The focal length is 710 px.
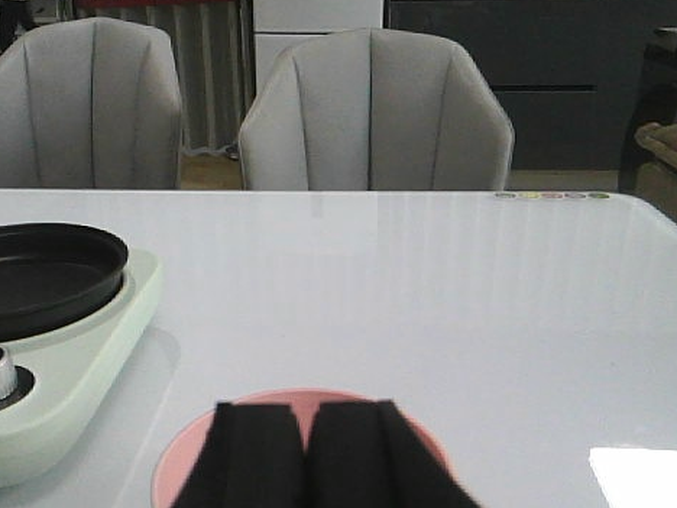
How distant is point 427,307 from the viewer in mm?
612

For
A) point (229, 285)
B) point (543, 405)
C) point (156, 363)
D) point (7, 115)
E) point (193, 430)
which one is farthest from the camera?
point (7, 115)

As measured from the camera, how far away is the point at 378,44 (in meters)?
1.35

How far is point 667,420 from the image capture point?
1.532 feet

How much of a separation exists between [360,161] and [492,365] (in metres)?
0.86

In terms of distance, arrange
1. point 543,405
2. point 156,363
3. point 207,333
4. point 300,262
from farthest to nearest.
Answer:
point 300,262
point 207,333
point 156,363
point 543,405

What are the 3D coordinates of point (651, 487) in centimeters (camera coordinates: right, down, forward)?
(17.2, 12.9, 40.7)

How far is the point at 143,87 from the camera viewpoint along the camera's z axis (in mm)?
1518

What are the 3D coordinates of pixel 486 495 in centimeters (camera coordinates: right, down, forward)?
(8.0, 13.2, 39.5)

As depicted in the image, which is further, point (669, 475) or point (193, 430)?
point (669, 475)

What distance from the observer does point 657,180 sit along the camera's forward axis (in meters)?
1.60

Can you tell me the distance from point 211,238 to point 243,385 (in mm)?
299

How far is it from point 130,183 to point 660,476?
1366 mm

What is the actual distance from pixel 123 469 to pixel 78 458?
0.03 m

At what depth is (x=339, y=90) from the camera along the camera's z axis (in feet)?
4.34

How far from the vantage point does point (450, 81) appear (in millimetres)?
1290

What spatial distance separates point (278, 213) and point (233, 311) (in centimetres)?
26.1

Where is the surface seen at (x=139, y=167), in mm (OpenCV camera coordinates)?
(-440, -192, 1554)

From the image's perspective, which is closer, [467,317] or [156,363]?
[156,363]

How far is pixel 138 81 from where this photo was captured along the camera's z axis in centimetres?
153.1

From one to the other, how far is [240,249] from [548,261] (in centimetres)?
30.6

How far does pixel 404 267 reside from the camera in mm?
697
